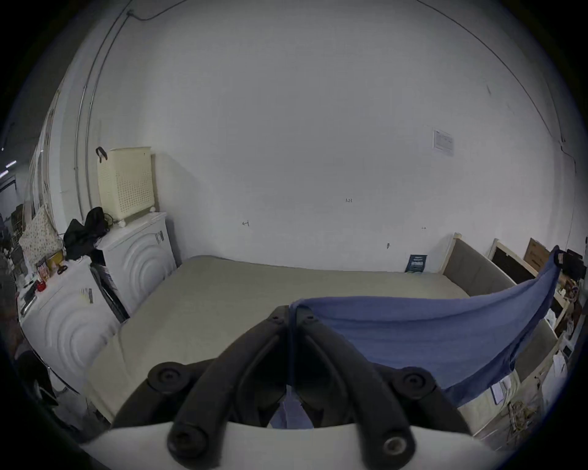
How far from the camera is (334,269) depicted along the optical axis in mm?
1184

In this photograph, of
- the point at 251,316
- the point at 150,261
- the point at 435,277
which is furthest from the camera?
the point at 435,277

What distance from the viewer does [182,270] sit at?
0.98 metres

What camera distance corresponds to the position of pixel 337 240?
110.3 centimetres

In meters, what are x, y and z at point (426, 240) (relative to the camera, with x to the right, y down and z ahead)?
(0.983, 0.034, 1.054)

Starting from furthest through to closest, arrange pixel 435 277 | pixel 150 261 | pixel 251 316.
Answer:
pixel 435 277 > pixel 150 261 > pixel 251 316

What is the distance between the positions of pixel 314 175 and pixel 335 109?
422 mm

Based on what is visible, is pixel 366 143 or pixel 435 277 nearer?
pixel 366 143

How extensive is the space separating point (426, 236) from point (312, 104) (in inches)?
46.25

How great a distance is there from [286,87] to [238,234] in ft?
3.23

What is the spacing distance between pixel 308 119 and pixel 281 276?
3.090 feet

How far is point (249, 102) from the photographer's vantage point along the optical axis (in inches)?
31.98

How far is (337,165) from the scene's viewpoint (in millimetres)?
931

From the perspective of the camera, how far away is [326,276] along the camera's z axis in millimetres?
1069

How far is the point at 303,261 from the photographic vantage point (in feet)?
3.85

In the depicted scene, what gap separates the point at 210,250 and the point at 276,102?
110.1cm

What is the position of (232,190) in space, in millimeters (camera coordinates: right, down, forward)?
(-391, -288, 1031)

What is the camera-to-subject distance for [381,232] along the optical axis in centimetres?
106.2

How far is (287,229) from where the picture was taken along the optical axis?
110.2 cm

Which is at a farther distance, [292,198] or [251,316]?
[292,198]

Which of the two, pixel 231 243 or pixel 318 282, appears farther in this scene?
pixel 231 243

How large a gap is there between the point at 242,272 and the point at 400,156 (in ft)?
4.03

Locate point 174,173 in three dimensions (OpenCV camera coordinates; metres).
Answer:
(-0.857, -0.444, 1.008)
